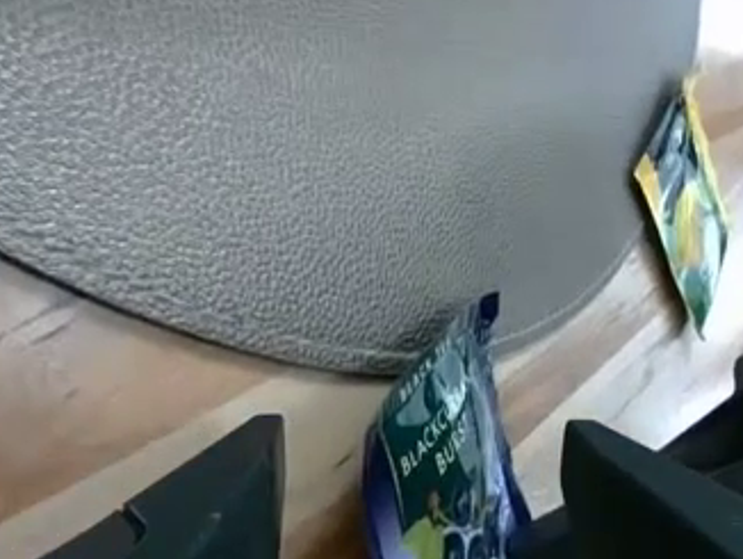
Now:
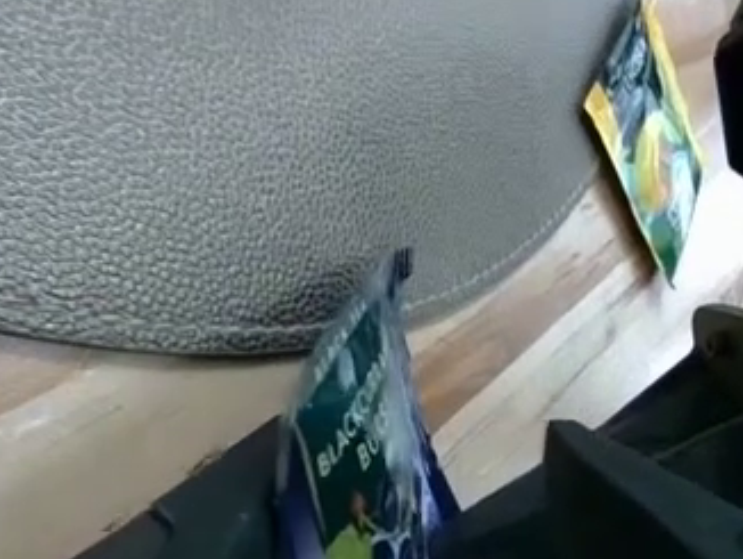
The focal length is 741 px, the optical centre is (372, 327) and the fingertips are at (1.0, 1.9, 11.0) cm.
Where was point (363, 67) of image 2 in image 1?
[469, 139]
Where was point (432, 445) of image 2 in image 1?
[511, 462]
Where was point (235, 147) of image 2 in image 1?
[378, 203]
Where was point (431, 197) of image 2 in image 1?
[516, 250]
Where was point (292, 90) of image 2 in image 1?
[419, 157]
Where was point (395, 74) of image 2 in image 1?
[492, 145]
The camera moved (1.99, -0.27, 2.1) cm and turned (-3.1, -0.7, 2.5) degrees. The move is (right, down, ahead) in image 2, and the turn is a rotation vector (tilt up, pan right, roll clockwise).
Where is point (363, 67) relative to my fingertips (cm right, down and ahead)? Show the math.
Match in image 1: (469, 139)
Lens distortion: small
Without the rotation = (469, 139) rotated by (3.1, 0.7, -2.5) degrees = (470, 91)
Disparity in x = 470 - 363 = 107 px
Pixels from centre = 470 - 372 = 98 px
Depth = (focal length × move right - pixels from centre × move ahead) / disparity = (741 × 1.99 - 98 × 2.1) / 107 = (1474.59 - 205.8) / 107 = 1268.79 / 107 = 11.9 cm
Right of the camera = (x - centre x) × depth / focal length = (363 - 372) × 11.9 / 741 = -0.1 cm
Down from the camera = (y - centre y) × depth / focal length = (67 - 327) × 11.9 / 741 = -4.2 cm
Offset = (right, down, depth) - fingertips = (-0.1, -4.2, 11.9) - (1.0, 1.9, 11.0) = (-1.1, -6.1, 0.9) cm
Is that point where the fingertips would close? no
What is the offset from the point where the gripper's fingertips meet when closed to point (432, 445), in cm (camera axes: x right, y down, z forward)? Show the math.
Match in image 1: (511, 462)
Lens distortion: small
Without the rotation = (511, 462) rotated by (3.1, 0.7, -2.5) degrees = (524, 415)
Disparity in x = 524 - 432 = 92 px
Pixels from centre = 524 - 372 = 152 px
Depth = (focal length × move right - pixels from centre × move ahead) / disparity = (741 × 1.99 - 152 × 2.1) / 92 = (1474.59 - 319.2) / 92 = 1155.39 / 92 = 12.6 cm
Right of the camera = (x - centre x) × depth / focal length = (432 - 372) × 12.6 / 741 = 1.0 cm
Down from the camera = (y - centre y) × depth / focal length = (445 - 327) × 12.6 / 741 = 2.0 cm
Offset = (right, down, depth) - fingertips = (1.0, 2.0, 12.6) - (1.0, 1.9, 11.0) = (0.0, 0.1, 1.6) cm
Is that point where the fingertips would close? maybe
